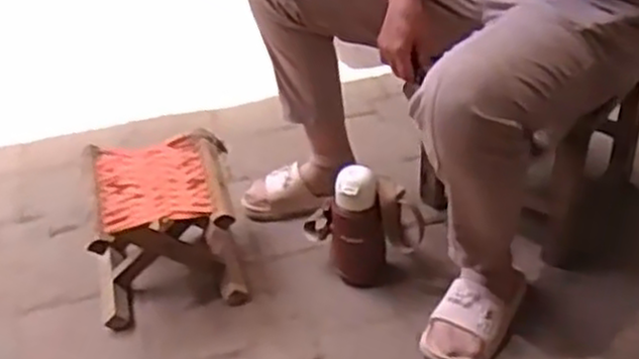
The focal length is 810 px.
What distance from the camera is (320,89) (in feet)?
4.602

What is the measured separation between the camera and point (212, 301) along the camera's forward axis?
138.8cm

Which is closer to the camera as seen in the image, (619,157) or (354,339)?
(354,339)

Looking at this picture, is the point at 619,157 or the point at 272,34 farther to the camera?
the point at 619,157

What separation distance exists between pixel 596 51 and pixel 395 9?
1.018ft

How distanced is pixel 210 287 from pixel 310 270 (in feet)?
0.573

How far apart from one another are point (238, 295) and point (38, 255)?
0.404 metres

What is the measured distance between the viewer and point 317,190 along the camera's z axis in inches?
58.92

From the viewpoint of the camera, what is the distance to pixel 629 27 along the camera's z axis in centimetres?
109.8

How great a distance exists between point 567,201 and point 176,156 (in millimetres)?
669

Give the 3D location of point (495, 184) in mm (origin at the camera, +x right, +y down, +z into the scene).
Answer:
(236, 6, 1078)

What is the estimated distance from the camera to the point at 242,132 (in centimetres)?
186.0

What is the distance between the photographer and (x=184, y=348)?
128.5cm

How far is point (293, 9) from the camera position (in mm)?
1282

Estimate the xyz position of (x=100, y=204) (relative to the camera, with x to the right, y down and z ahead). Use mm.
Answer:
(-347, 39, 1292)

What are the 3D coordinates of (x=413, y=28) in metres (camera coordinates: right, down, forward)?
(0.143, -0.230, 1.223)

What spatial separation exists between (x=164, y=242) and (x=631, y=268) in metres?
0.815

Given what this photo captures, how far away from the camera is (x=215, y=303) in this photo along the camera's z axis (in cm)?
137.9

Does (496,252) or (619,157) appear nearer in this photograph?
(496,252)

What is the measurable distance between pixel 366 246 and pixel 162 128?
0.695 meters

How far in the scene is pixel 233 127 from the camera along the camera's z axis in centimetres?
185.5
